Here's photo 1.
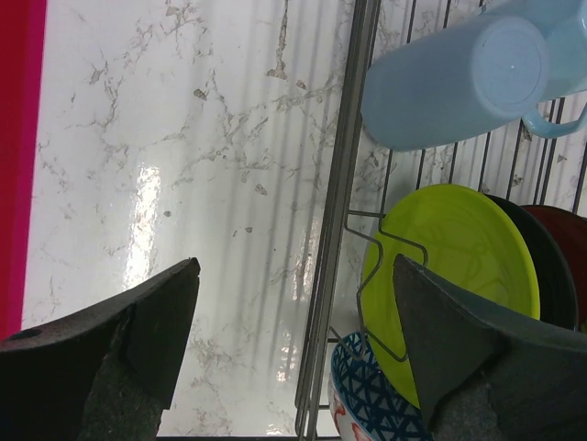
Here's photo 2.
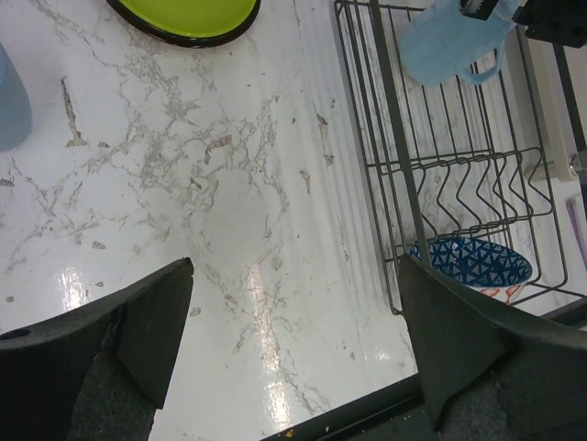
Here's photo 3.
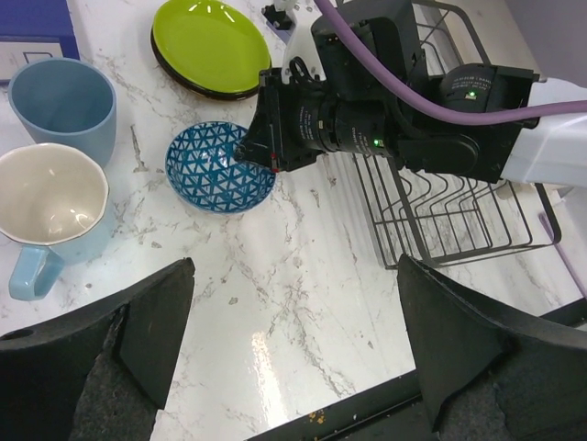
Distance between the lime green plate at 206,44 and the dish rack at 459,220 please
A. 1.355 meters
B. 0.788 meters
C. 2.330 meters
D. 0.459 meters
D
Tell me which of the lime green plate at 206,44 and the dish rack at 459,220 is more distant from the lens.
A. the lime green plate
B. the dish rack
B
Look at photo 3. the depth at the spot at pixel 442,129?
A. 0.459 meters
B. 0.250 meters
B
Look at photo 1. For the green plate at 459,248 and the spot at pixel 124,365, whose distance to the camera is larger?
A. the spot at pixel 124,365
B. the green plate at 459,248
B
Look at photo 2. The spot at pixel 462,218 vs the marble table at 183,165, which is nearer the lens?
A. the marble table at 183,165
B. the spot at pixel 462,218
A
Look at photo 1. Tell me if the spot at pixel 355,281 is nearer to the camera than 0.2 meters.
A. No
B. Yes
A
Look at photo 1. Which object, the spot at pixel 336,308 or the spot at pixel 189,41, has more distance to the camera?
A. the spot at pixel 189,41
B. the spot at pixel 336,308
B
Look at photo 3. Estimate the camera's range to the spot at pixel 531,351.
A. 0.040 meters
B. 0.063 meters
B
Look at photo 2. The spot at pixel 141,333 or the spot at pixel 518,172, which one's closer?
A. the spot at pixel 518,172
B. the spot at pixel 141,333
B
